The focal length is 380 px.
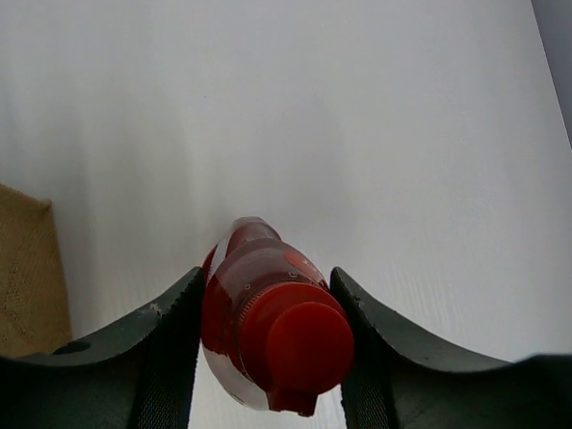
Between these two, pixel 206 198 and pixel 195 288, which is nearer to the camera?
pixel 195 288

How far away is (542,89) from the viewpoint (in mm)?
355

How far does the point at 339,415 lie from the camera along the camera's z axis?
0.279 m

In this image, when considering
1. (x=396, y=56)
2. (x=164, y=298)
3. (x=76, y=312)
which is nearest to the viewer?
(x=164, y=298)

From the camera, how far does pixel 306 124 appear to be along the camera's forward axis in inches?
12.22

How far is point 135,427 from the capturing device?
2.81 inches

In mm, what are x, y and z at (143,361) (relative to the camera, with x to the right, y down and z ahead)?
(-29, 30, 75)

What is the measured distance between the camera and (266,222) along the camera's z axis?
0.292 m

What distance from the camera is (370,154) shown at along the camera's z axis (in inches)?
12.43

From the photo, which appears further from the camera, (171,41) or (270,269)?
(171,41)

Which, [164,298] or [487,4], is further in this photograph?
[487,4]

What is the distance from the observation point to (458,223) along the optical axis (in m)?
0.319

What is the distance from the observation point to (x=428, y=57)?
0.339 metres

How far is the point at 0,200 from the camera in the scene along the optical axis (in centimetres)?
20.3

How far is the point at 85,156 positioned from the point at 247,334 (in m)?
0.243

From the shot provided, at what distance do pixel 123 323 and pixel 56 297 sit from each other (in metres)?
0.192

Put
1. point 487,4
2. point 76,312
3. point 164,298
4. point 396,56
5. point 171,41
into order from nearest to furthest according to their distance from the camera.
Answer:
point 164,298
point 76,312
point 171,41
point 396,56
point 487,4

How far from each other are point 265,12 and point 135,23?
107 mm

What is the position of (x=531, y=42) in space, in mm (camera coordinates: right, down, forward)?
(230, -161, 360)

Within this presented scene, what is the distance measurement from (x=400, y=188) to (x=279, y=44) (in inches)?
6.15

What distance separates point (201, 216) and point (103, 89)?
0.124 m

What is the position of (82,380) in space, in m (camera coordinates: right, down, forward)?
(-0.029, 0.023, 0.052)

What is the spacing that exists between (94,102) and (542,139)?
384mm
